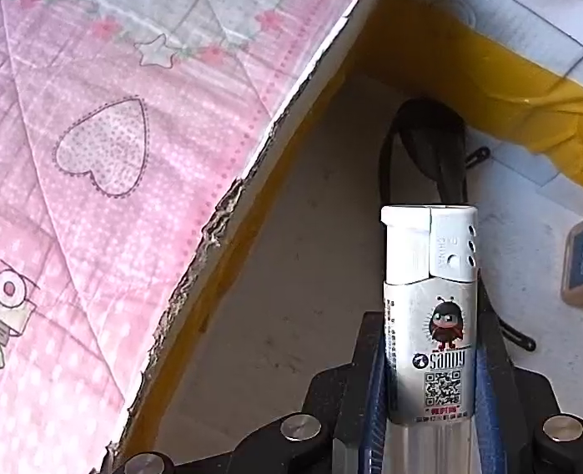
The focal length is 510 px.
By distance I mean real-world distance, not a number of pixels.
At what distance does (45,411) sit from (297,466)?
6.25 inches

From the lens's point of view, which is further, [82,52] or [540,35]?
[82,52]

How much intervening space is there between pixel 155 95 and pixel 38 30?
0.086m

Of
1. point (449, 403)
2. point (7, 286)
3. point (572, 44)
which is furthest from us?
point (7, 286)

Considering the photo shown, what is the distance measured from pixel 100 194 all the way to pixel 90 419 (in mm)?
97

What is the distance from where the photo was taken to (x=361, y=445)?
79mm

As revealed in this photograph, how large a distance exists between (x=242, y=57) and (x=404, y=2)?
97mm

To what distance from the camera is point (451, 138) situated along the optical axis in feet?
0.797

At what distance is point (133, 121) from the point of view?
24.2 cm

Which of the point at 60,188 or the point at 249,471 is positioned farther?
the point at 60,188

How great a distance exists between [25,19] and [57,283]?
15.3 cm

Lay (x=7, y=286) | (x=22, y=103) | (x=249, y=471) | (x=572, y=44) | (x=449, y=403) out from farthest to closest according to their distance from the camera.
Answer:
1. (x=22, y=103)
2. (x=7, y=286)
3. (x=572, y=44)
4. (x=449, y=403)
5. (x=249, y=471)

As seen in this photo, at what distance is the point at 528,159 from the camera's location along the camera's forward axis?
10.09 inches

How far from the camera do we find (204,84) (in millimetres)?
257

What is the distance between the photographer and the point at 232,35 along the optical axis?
27.1 centimetres

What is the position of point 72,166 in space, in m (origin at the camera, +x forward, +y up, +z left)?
(0.228, 0.030, 0.106)

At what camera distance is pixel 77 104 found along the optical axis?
0.239m

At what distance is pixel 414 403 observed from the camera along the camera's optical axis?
0.333 ft

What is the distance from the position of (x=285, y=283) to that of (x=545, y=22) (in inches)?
6.22

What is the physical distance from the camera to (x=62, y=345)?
0.661 feet

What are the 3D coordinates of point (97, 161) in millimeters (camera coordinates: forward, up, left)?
(232, 33, 94)

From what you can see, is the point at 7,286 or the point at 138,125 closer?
the point at 7,286

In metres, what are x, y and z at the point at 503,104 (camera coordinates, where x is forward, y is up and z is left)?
(0.230, 0.065, -0.101)
